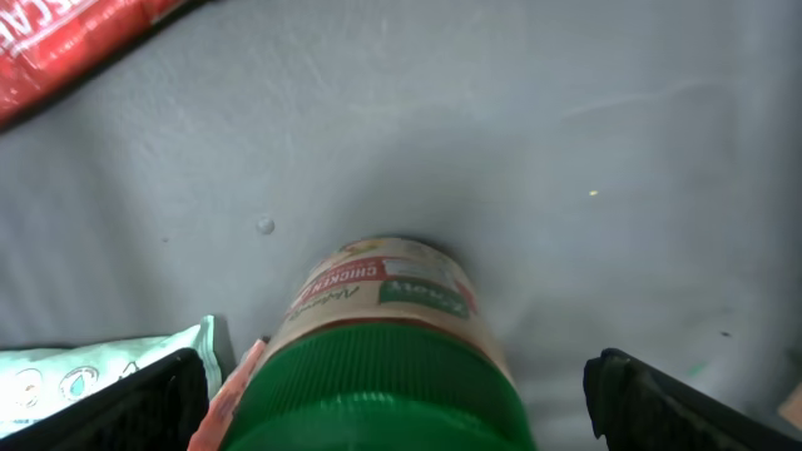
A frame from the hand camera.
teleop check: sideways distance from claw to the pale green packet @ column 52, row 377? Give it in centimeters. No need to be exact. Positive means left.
12
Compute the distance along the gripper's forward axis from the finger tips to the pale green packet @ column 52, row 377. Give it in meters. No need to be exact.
0.03
